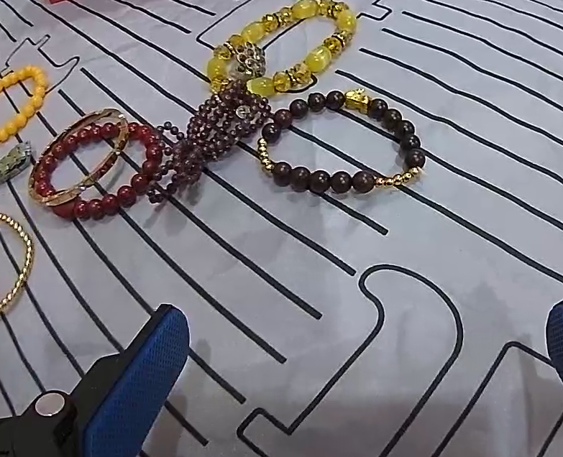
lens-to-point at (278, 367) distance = 14 centimetres.
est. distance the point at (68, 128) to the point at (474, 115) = 20 centimetres.
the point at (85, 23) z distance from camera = 27 centimetres.
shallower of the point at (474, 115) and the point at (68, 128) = The point at (474, 115).
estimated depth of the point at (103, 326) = 16 centimetres.
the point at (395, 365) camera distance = 13 centimetres.
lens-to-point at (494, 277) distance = 14 centimetres.
